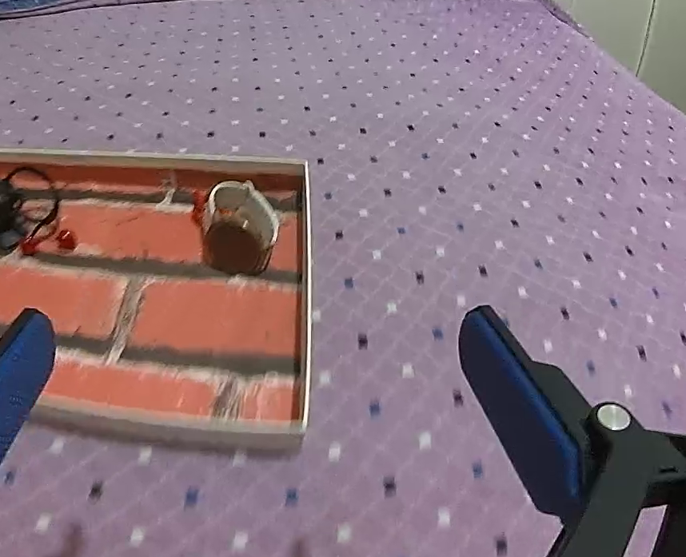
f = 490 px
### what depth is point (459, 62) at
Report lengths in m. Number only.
0.675

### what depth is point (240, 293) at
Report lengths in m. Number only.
0.345

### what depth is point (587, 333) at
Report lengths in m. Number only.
0.341

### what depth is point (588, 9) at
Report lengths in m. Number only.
1.040

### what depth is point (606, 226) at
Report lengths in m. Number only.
0.427

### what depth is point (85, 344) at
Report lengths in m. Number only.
0.295

